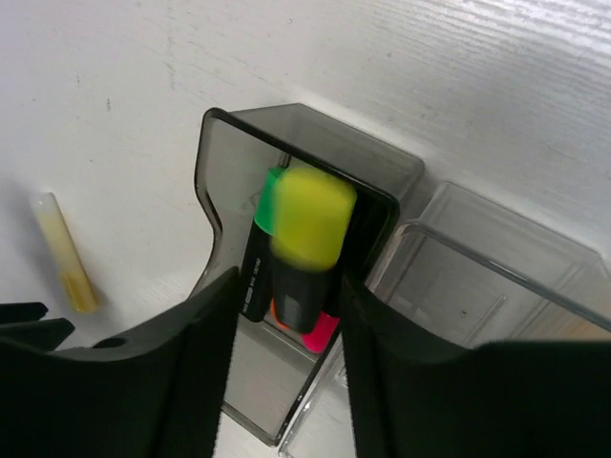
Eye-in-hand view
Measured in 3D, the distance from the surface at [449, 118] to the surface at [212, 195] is 10.8 centimeters.
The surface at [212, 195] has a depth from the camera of 16.7 centimeters.
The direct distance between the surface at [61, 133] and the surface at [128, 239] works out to 9.5 centimeters.
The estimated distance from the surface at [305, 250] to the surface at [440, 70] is 9.3 centimeters.
